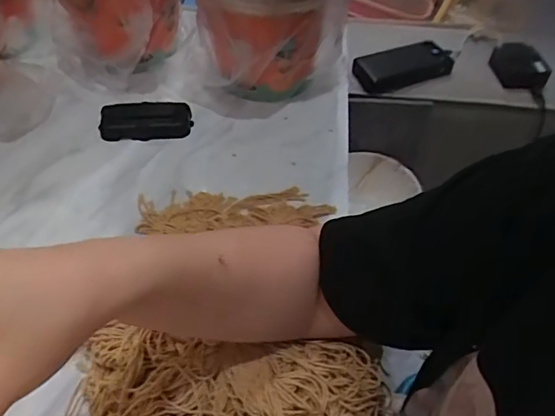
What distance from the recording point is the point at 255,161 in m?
0.622

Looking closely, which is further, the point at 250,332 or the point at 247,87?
the point at 247,87

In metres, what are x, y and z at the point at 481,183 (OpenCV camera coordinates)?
(0.143, -0.017, 0.372)

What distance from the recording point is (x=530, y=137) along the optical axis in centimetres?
84.6

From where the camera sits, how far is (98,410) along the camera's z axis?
1.373 ft

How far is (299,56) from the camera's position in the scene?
63.9 centimetres

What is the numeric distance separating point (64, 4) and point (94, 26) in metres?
0.041

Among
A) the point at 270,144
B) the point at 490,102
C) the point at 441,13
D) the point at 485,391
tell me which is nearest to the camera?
the point at 485,391

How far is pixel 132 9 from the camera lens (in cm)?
59.9

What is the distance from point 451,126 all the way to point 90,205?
1.847 ft

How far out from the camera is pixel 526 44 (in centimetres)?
85.6

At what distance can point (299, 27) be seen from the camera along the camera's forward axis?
59.3 centimetres

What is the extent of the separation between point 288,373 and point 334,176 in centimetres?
27.4

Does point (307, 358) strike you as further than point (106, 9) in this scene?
No

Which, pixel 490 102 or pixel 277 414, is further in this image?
pixel 490 102

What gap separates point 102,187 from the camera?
1.918ft

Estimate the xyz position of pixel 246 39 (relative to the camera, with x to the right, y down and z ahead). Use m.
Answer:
(-0.035, -0.191, 0.596)

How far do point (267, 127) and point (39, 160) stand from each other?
0.270 meters

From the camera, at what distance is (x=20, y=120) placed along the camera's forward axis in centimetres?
63.9

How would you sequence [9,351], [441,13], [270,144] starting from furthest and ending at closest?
[441,13]
[270,144]
[9,351]

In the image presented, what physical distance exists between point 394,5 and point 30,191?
89.5 centimetres

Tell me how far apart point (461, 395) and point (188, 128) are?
434mm

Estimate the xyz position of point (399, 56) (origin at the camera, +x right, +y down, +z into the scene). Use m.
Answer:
(0.197, -0.246, 0.857)
